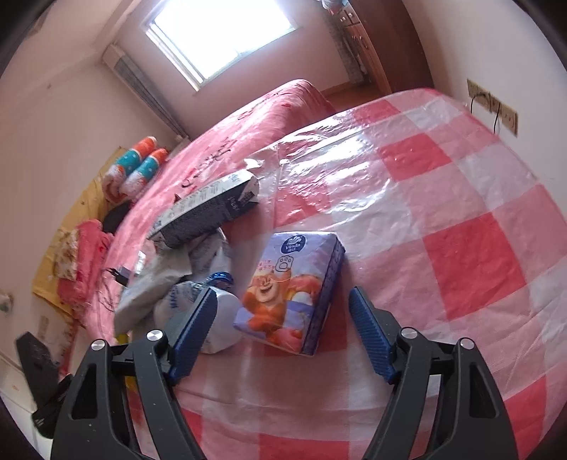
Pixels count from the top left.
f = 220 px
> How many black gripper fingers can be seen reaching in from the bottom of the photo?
There are two black gripper fingers.
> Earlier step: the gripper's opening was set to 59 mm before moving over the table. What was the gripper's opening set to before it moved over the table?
It was set to 59 mm.
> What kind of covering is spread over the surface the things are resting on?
They are resting on a shiny red-and-white checked cloth or plastic cover.
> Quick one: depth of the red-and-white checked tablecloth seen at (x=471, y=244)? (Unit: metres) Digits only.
0.095
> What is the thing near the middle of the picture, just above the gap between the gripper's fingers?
It is a small purple-blue packet with orange cartoon characters on it.
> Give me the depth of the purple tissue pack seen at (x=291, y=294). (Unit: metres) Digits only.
0.117
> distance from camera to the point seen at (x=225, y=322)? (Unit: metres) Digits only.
0.138
